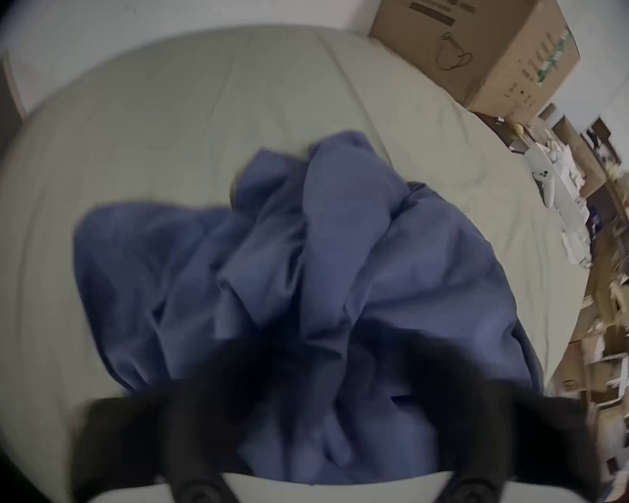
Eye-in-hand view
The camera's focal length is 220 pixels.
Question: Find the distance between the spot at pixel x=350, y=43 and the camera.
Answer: About 0.414 m.

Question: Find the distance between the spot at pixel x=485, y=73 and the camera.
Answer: About 0.333 m.

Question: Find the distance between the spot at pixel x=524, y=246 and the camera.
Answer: About 0.246 m.

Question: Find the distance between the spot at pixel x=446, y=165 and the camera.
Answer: About 0.259 m.

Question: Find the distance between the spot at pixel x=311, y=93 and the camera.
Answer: About 0.257 m.

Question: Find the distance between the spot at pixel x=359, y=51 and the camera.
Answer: About 0.391 m.

